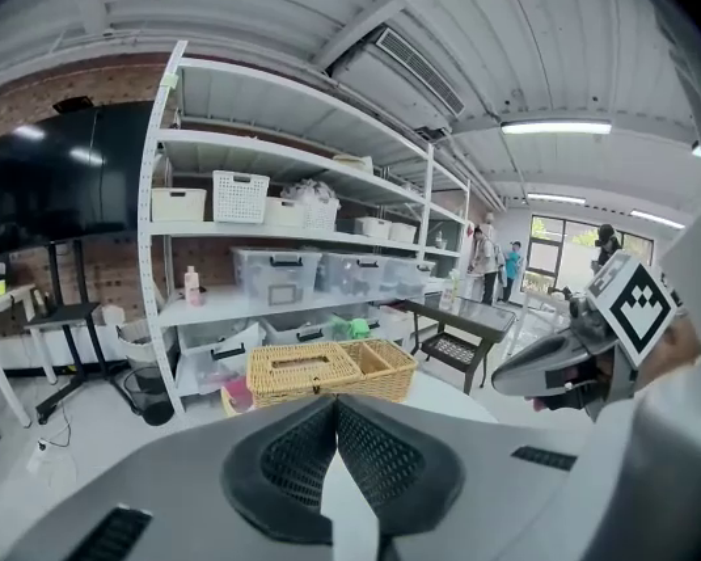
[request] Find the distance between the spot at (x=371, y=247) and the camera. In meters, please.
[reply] About 2.202 m.
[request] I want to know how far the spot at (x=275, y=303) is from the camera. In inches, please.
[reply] About 39.4 in.
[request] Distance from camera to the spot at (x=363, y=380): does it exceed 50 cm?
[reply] No.
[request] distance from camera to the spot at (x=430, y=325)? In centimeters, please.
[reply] About 223.7 cm.
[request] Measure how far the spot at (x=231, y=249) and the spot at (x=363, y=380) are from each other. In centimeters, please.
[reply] About 136.3 cm.
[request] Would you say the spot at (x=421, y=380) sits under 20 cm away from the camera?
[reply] No.
